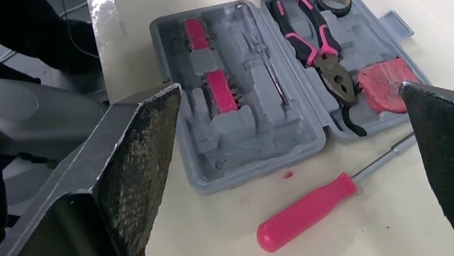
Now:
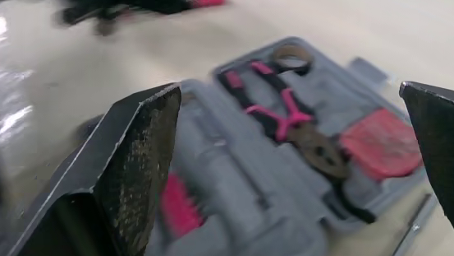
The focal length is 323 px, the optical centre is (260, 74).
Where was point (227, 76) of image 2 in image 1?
[275, 4]
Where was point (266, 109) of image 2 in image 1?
[302, 37]
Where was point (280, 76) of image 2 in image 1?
[320, 13]
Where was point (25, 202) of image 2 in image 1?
[112, 68]
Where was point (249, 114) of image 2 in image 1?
[286, 38]
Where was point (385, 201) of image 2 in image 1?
[378, 125]
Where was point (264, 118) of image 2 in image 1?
[298, 45]
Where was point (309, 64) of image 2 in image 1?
[347, 8]
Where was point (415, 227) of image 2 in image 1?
[395, 150]
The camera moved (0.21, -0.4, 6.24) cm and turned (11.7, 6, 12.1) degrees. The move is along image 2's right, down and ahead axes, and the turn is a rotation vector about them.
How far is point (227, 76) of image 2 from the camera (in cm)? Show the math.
Match in image 1: (275, 4)
Lens distortion: small
Without the rotation = (275, 4) rotated by (-11.7, -6, -12.1) degrees = (233, 73)
Disparity in x = 233 - 227 = 6 px, too small to triangulate
Estimated depth ≈ 32.1 cm
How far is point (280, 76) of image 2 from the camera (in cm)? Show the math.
Match in image 1: (320, 13)
Lens distortion: small
Without the rotation = (320, 13) rotated by (-11.7, -6, -12.1) degrees = (278, 72)
Disparity in y = 72 - 76 = -4 px, too small to triangulate
Estimated depth ≈ 31.9 cm
